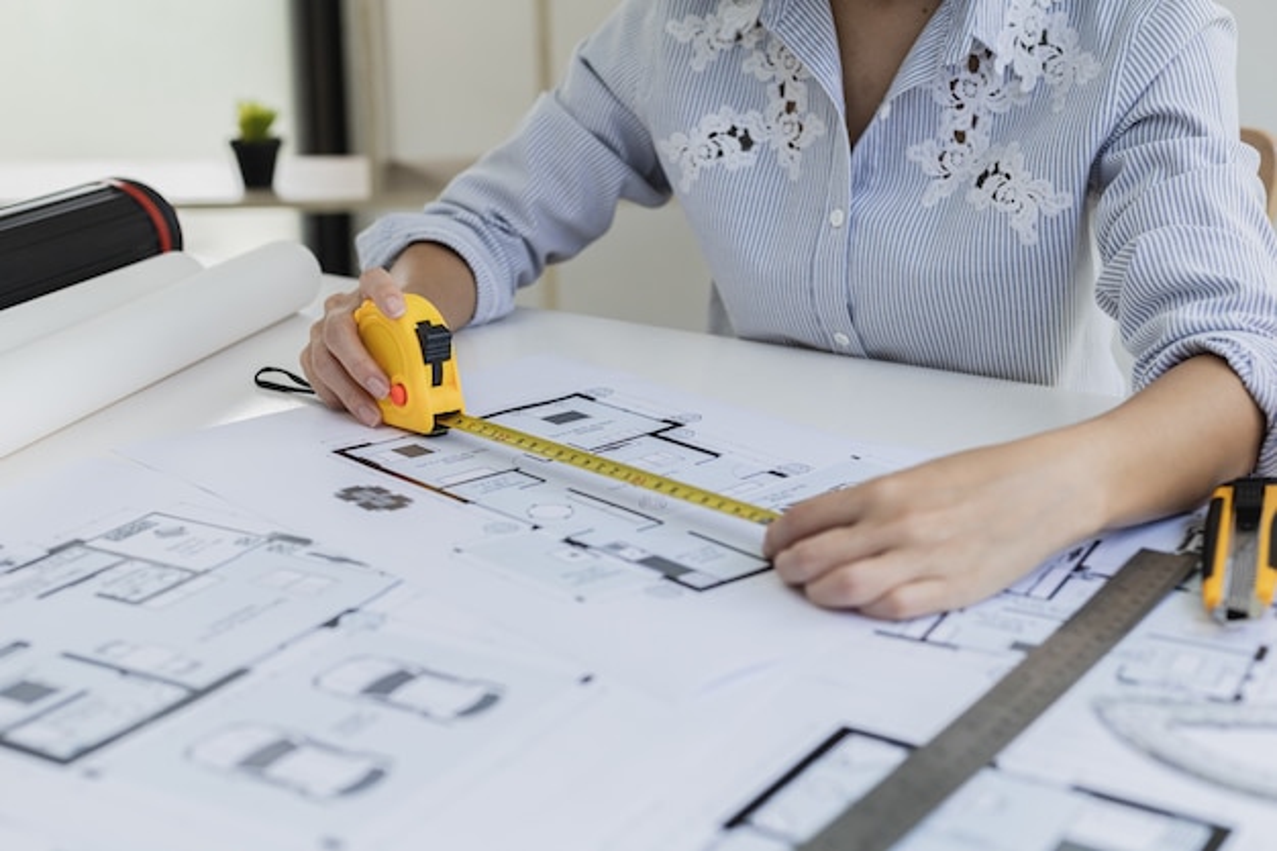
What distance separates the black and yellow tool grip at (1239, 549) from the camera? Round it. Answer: 4 feet
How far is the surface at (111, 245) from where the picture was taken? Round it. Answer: 5 feet
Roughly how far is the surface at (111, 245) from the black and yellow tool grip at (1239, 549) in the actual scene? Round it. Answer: 3 feet
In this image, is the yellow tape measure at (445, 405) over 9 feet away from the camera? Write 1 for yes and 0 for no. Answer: 0
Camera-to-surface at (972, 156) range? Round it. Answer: 5 feet
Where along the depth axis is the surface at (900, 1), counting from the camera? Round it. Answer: 5 feet
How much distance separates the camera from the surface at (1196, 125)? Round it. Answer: 5 feet
